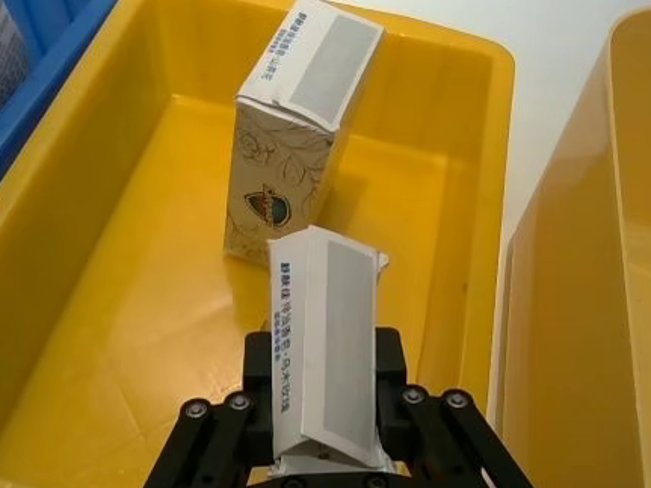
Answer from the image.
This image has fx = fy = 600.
- How much more distant than the surface at (636, 381) is the surface at (561, 176)? Answer in a sentence.
- Taking the surface at (636, 381) as the reference, the surface at (561, 176) is farther away by 0.095 m.
- Depth reading at the surface at (410, 449)? Answer in a sentence.
- Relative to the camera, the surface at (410, 449) sits at a depth of 0.145 m.
- Let me know the depth of the surface at (555, 259). Answer in a sentence.
- The z-distance from the camera to the surface at (555, 259) is 0.216 m.
- what is distance between the surface at (561, 176) and the surface at (71, 319)
Answer in a sentence.
- Going straight from the surface at (561, 176) to the surface at (71, 319) covers 0.209 m.
- Can you tell how far the surface at (407, 73) is from the camera? Tell me briefly.
- The surface at (407, 73) sits 0.287 m from the camera.
- Distance, the surface at (407, 73) to the surface at (410, 449)? Answer in a sentence.
- As the crow flies, the surface at (407, 73) to the surface at (410, 449) is 0.195 m.
- Can you tell if the surface at (98, 9) is more than 0.1 m away from the camera? True or false?
- True.
